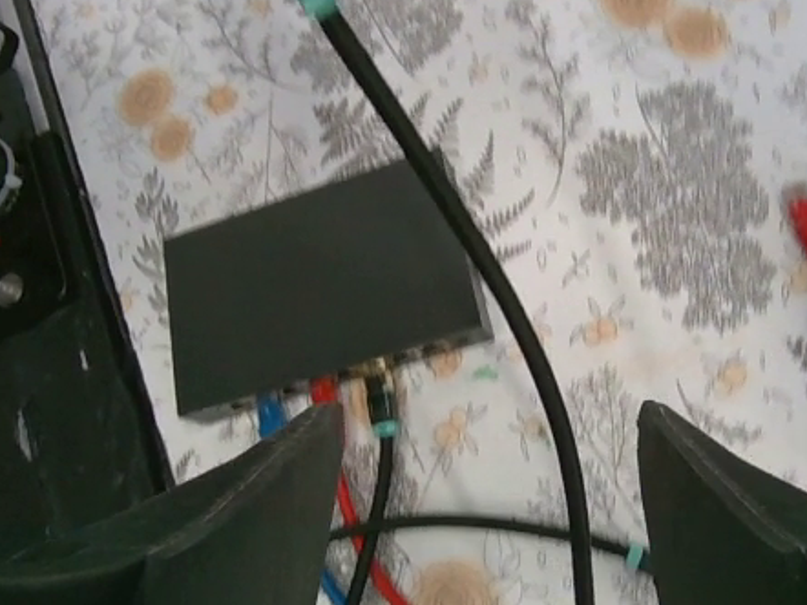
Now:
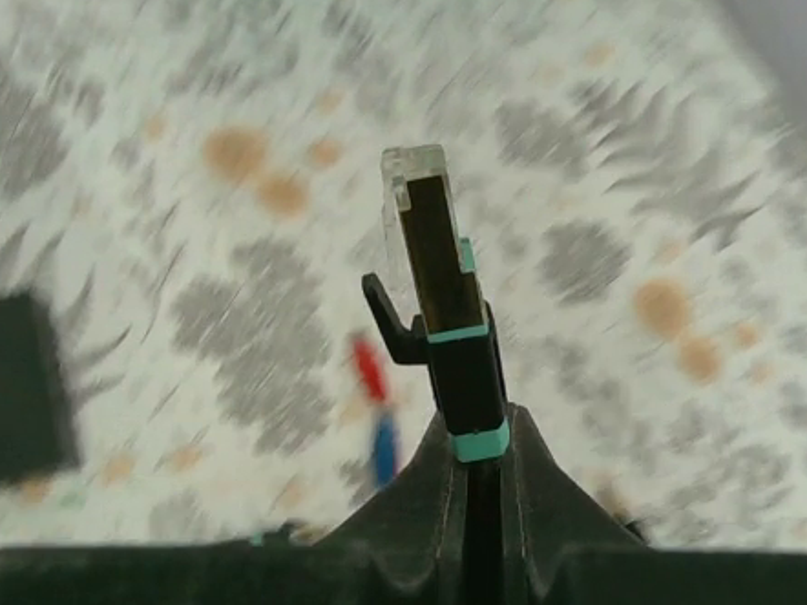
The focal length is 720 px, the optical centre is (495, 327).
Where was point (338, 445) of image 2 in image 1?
[786, 318]
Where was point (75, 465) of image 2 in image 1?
[485, 336]
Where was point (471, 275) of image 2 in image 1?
moved
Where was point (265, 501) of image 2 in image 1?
[699, 383]
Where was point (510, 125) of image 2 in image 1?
out of view
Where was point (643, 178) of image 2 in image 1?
out of view
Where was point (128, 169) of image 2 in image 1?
[524, 24]
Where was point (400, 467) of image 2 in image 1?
out of view
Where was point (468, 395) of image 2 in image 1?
moved
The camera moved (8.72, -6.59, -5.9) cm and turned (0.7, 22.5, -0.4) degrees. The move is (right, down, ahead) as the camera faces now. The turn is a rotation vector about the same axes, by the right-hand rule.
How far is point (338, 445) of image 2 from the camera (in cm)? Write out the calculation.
Match in image 1: (786, 318)
Lens distortion: small
Without the rotation = (786, 318) rotated by (-0.7, -22.5, 0.4) degrees = (489, 328)
Shift in x = 489 - 338 = 151 px
Pixels from centre = 489 - 495 = -6 px
Depth = (focal length · move right - pixels from centre · move ahead) / shift = (720 · 8.72 - (-6) · (-5.9)) / 151 = (6278.4 - 35.4) / 151 = 6243 / 151 = 41.3 cm
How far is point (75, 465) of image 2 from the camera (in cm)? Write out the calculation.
Match in image 1: (485, 336)
Lens distortion: small
Without the rotation = (485, 336) rotated by (-0.7, -22.5, 0.4) degrees = (185, 345)
Shift in y = 345 - 465 = -120 px
Pixels from centre = 345 - 327 = 18 px
Depth = (focal length · move down - pixels from centre · move ahead) / shift = (720 · (-6.59) - 18 · (-5.9)) / (-120) = (-4744.8 - (-106.2)) / (-120) = -4638.6 / (-120) = 38.7 cm
